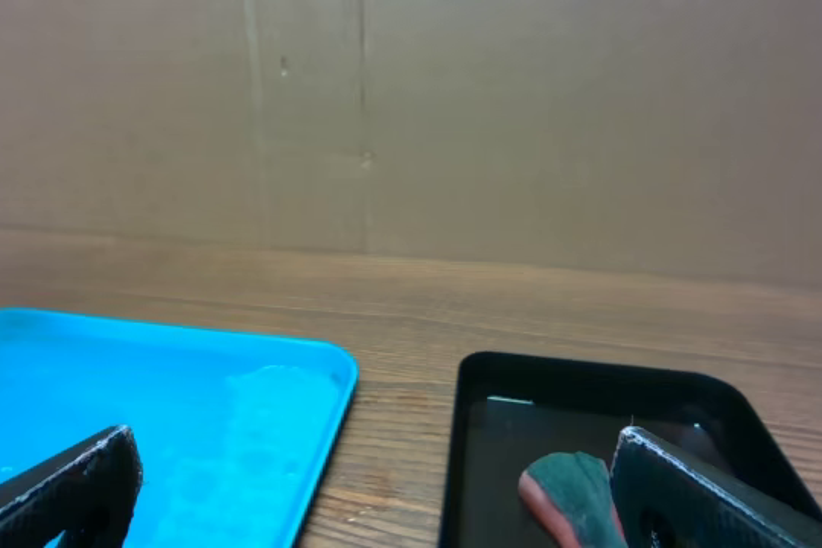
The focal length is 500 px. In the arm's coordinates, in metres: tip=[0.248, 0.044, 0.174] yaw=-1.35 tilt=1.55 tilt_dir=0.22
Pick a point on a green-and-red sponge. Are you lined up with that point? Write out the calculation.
Green-and-red sponge: pixel (576, 495)
Where the gripper would land, going straight down: below the picture
Offset right in the picture ~ 0.107 m
Offset up in the picture ~ 0.120 m
Picture right, in the arm's axes = (cos(yaw), sin(yaw)) = (cos(-1.35), sin(-1.35)) = (0.219, -0.976)
Picture up, in the arm's axes = (-sin(yaw), cos(yaw)) = (0.976, 0.219)
Move = offset right * picture right + offset up * picture up = 0.107 * (0.219, -0.976) + 0.120 * (0.976, 0.219) = (0.141, -0.078) m
Target = tip + move = (0.248, 0.044) + (0.141, -0.078) = (0.389, -0.034) m
Distance to move = sqrt(0.141**2 + (-0.078)**2) = 0.161 m
Lined up (within 0.02 m)? 0.161 >= 0.02, so no
